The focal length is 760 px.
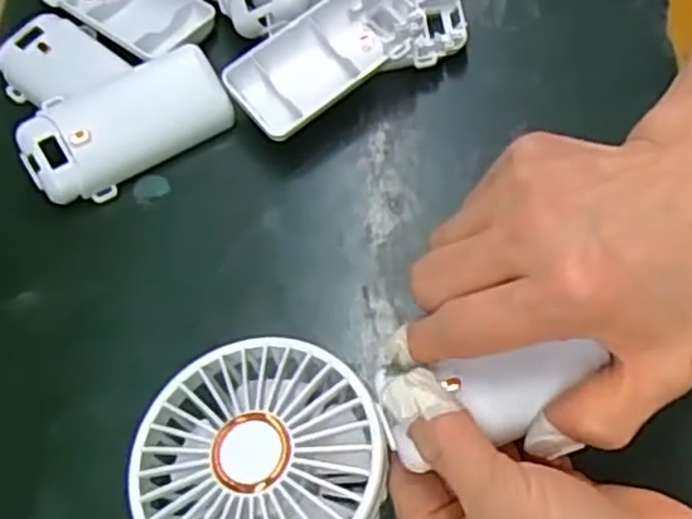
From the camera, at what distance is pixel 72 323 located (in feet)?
1.103

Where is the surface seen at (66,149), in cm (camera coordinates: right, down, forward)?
(-12.5, -4.9, 34.7)

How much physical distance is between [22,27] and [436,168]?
8.66 inches

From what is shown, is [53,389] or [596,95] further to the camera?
[596,95]

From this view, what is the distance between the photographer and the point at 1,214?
358mm

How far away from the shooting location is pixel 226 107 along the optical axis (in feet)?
1.182

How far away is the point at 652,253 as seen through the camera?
22.3cm

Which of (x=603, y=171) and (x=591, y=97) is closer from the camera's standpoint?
(x=603, y=171)

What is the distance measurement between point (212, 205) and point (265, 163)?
0.108ft

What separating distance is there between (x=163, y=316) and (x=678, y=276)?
20.9 cm

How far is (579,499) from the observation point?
216mm

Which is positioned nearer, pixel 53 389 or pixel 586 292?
pixel 586 292

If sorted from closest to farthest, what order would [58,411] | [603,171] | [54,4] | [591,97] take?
[603,171] < [58,411] < [591,97] < [54,4]

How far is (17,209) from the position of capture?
1.175 ft

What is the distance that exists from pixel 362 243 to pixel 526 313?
12.5 centimetres

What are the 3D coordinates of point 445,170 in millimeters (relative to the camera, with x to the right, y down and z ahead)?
(46, -41, 350)

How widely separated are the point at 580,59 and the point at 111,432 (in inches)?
10.80

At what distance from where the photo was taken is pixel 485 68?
37.3cm

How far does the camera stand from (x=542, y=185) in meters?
0.234

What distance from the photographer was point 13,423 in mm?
320

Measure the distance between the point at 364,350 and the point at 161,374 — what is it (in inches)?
3.35

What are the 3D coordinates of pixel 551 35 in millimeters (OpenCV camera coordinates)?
(103, -112, 376)

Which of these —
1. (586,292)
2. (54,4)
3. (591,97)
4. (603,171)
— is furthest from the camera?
(54,4)
